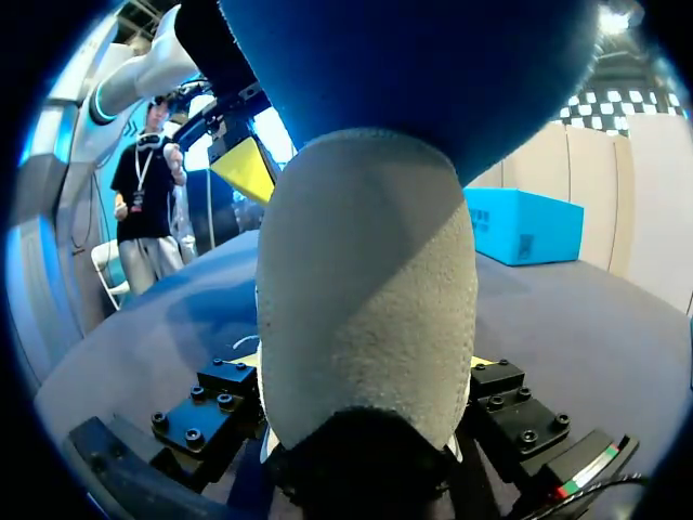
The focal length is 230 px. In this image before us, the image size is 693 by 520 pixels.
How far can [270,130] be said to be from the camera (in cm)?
147.9

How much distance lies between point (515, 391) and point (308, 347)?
0.080 metres

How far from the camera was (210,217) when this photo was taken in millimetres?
1551

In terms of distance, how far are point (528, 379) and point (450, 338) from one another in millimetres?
133

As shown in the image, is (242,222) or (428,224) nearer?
(428,224)

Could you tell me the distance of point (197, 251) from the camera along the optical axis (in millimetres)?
1870

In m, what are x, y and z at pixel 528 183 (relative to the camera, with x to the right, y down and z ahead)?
(1.619, -0.806, 1.670)

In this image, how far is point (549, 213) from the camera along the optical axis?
1.105 feet

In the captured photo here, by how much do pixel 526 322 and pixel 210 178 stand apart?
1.968m

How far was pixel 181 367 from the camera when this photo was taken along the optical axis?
12.3 centimetres

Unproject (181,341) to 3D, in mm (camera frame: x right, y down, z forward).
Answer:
(-166, 69, 153)

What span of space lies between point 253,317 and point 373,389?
0.654 feet

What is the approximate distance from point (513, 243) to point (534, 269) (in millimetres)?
66

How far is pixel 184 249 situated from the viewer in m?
1.786

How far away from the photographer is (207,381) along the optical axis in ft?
0.214

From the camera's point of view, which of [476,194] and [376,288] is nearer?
[376,288]

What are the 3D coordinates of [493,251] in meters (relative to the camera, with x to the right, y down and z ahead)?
(0.262, -0.030, 0.401)

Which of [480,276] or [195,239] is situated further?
[195,239]

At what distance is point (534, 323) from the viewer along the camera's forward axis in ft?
0.593

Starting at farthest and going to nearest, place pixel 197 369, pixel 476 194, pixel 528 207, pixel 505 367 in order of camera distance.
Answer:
pixel 476 194 > pixel 528 207 > pixel 197 369 > pixel 505 367

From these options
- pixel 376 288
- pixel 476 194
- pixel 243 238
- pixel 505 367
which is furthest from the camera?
pixel 243 238

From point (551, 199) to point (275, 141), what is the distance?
6.010ft

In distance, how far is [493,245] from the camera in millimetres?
401
